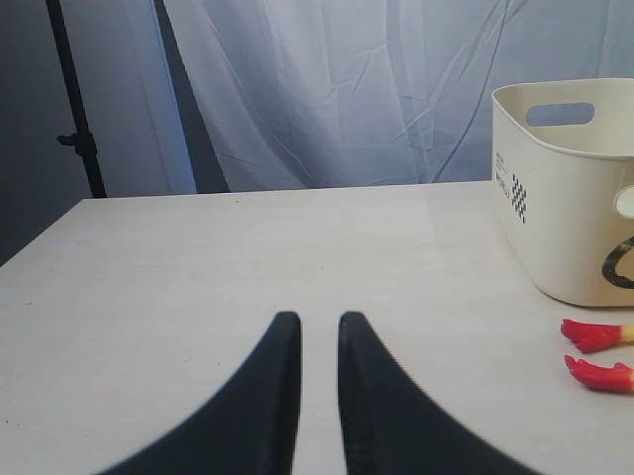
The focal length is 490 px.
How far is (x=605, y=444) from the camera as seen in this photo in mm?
304

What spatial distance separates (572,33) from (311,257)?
19.28 inches

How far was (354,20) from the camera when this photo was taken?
731mm

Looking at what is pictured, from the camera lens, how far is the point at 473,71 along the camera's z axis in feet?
2.41

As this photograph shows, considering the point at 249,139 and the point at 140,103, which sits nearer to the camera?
the point at 249,139

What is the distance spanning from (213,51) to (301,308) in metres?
0.55

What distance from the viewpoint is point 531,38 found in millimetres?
694

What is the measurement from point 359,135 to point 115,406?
1.930ft

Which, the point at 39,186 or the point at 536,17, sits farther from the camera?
the point at 39,186

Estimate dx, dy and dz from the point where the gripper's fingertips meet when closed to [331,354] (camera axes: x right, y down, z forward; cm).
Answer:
(1.1, 8.1, 27.6)

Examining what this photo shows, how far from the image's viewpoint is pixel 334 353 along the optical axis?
0.40 metres

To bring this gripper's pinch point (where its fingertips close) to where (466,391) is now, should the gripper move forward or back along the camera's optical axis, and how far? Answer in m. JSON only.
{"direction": "forward", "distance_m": 0.231}

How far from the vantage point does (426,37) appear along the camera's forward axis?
2.368ft

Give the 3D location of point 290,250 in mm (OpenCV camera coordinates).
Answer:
(-28, 40, 549)

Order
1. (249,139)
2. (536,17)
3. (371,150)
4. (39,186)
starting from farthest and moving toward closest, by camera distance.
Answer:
(39,186) > (249,139) > (371,150) > (536,17)

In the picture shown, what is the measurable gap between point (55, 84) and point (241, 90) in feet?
1.08

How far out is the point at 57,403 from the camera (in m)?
0.38

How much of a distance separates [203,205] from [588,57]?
580mm

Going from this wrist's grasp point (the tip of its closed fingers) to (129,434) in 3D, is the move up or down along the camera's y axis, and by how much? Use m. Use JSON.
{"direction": "down", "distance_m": 0.121}

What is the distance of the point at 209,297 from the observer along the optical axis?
483mm

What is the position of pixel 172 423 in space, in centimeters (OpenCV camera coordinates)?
(-10.1, 14.8, 35.0)

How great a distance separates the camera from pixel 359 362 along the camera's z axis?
90 mm

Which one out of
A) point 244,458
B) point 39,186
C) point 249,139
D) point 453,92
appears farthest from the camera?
point 39,186

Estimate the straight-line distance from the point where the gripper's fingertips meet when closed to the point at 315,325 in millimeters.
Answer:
318

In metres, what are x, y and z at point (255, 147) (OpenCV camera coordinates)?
(-0.113, -0.127, 0.917)

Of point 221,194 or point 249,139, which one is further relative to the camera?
point 249,139

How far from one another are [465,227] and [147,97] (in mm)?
718
